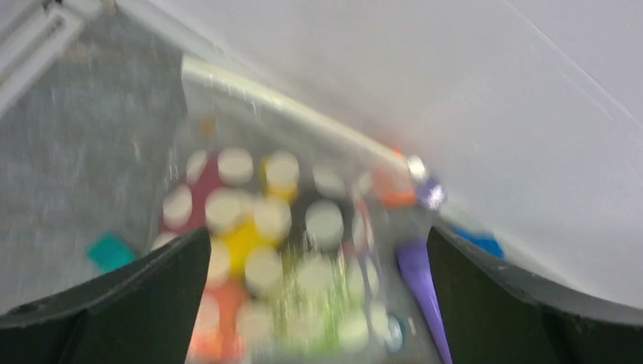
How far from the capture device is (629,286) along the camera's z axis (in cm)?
52.8

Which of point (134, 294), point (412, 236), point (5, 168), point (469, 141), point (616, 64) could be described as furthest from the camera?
point (412, 236)

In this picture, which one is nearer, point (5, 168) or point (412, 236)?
point (5, 168)

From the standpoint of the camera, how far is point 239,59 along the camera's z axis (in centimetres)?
43.1

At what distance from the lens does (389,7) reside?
1.007 feet

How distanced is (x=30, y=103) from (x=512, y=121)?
0.441m

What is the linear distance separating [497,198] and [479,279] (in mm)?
415

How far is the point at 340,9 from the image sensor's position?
32.8 cm

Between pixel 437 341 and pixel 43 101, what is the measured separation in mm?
472

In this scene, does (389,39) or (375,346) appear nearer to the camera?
(389,39)

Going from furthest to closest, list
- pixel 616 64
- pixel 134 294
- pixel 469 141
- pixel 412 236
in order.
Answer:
pixel 412 236, pixel 469 141, pixel 616 64, pixel 134 294

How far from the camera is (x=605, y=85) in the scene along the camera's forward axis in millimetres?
290

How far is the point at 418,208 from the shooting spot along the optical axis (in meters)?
0.486

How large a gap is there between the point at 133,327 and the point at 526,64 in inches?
12.82

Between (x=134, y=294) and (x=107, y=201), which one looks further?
(x=107, y=201)

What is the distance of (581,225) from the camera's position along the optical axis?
0.454m

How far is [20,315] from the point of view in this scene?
68 mm

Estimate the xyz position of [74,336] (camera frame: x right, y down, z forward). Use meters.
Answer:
(-0.045, 0.028, 0.068)

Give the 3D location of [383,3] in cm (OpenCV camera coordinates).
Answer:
(5.0, -14.4, 30.6)

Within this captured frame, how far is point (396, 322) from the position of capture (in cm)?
42.9

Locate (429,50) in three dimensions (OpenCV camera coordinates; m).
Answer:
(0.093, -0.114, 0.327)

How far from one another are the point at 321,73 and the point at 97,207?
25.5 centimetres
